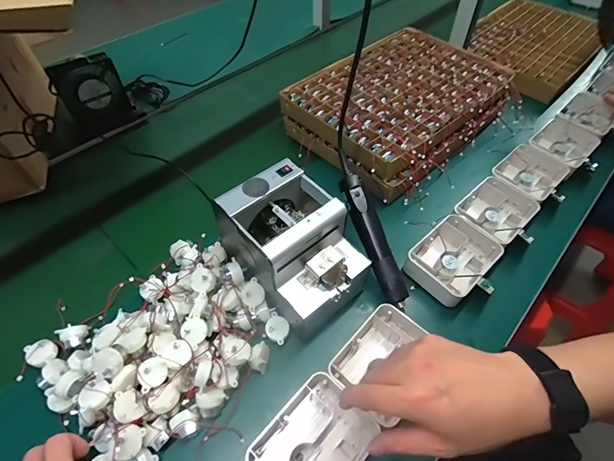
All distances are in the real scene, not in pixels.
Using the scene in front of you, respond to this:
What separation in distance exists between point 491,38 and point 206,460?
108.3 cm

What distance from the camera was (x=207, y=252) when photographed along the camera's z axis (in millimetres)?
505

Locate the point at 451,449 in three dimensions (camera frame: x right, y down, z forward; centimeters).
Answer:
(11.0, 16.6, 26.5)

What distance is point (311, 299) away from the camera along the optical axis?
1.442ft

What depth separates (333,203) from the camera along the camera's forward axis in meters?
0.44

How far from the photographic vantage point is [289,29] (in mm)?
1102

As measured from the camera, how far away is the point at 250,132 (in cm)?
73.9

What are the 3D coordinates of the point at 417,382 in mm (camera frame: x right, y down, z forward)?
(84, 117, 268)

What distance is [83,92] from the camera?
71.4 cm

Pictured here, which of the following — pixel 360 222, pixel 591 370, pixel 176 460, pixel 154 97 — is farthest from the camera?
pixel 154 97

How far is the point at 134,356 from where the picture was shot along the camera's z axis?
1.430ft

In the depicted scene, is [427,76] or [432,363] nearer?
[432,363]

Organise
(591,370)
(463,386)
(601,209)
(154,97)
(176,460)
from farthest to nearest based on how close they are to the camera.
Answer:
(601,209)
(154,97)
(176,460)
(591,370)
(463,386)

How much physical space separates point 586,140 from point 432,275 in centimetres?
48.1

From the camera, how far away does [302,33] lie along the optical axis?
110.1 centimetres

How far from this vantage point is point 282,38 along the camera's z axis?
112.1cm

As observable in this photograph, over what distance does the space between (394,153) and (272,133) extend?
0.28 m

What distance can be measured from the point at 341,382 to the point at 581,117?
737 millimetres

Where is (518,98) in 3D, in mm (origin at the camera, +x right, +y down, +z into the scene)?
(426, -265, 704)

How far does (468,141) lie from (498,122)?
92mm

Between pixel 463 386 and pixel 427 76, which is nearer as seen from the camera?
pixel 463 386

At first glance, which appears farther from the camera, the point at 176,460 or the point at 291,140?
the point at 291,140

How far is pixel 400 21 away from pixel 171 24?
0.78 metres
